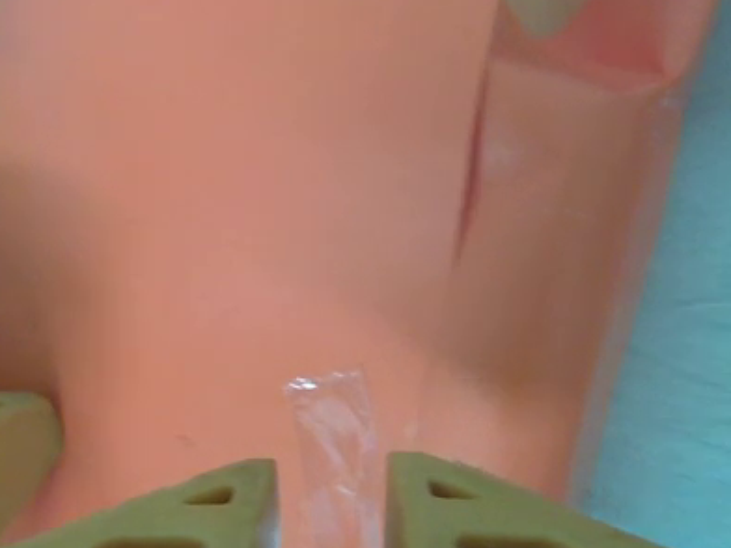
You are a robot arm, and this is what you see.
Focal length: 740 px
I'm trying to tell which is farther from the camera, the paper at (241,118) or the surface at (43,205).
the surface at (43,205)
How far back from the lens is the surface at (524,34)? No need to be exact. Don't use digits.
one hundred seventy-three millimetres
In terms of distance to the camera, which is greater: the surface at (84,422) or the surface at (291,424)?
the surface at (84,422)
